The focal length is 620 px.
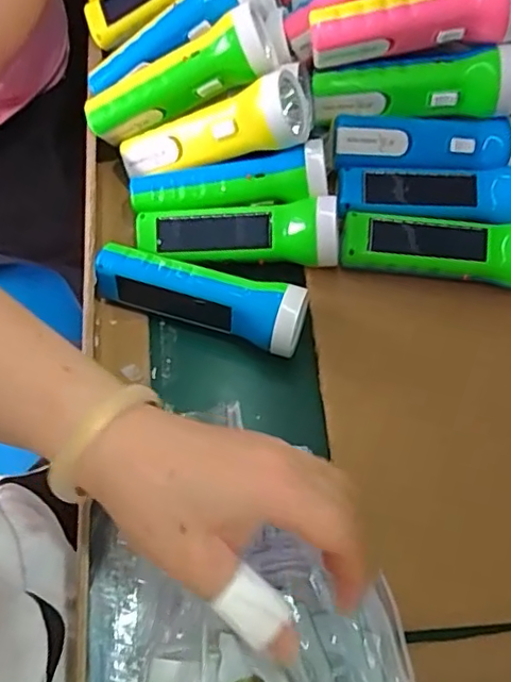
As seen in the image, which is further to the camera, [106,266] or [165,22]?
[165,22]

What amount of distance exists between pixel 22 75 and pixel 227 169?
0.384 metres

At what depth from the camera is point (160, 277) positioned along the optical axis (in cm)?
47.6

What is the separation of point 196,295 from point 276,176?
0.120 metres

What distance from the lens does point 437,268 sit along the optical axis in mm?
492

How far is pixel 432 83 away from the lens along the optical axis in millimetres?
515

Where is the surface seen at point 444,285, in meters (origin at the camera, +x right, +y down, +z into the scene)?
(0.155, -0.044, 0.506)

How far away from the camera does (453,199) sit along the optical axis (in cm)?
50.7

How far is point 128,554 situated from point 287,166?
0.319 m

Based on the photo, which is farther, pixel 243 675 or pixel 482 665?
pixel 482 665

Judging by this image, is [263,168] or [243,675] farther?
[263,168]

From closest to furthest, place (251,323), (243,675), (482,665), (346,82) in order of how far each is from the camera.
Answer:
(243,675) < (482,665) < (251,323) < (346,82)

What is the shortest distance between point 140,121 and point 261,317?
0.677ft

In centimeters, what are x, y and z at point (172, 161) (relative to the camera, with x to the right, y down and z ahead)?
(-7.0, -15.0, 54.0)

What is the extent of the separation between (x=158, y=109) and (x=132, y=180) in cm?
6.2

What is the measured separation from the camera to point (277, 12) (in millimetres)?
546

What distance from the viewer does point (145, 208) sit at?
51.7cm

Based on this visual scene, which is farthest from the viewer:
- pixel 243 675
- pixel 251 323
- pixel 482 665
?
pixel 251 323

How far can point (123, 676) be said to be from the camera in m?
0.351

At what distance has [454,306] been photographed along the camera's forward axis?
492 mm

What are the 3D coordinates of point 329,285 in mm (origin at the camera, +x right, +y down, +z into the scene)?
(60, -44, 503)

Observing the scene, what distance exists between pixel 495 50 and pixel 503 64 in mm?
15

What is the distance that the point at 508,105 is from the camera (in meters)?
0.540
